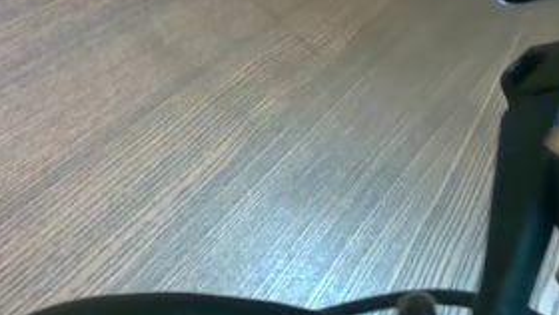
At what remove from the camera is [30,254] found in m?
0.310

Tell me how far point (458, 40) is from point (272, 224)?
31.8cm

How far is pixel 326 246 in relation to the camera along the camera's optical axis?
0.377 meters

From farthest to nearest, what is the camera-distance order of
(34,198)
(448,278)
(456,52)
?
1. (456,52)
2. (448,278)
3. (34,198)

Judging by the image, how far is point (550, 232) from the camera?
0.399 feet

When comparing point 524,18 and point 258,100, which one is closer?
point 258,100

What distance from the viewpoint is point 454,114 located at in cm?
51.8

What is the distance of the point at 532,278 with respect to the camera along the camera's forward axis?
120 mm

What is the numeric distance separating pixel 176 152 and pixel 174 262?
72 mm

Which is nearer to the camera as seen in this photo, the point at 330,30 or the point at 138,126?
the point at 138,126

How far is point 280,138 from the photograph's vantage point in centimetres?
41.9

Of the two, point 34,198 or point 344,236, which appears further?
point 344,236

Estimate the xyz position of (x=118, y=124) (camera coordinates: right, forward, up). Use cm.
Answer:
(-8.4, 37.9, 1.6)

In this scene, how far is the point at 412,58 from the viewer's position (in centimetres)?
54.4

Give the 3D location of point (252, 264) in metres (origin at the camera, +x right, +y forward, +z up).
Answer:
(-0.013, 0.349, -0.057)

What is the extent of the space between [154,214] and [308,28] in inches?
8.72

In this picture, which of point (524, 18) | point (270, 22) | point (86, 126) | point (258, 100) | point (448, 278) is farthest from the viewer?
point (524, 18)

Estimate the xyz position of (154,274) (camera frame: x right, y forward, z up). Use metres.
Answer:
(-0.059, 0.326, -0.057)

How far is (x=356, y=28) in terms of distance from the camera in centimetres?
53.7

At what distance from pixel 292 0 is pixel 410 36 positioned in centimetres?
11.1

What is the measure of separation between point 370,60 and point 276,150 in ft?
0.479

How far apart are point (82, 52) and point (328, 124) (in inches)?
6.03

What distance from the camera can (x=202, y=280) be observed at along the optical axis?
33.2cm
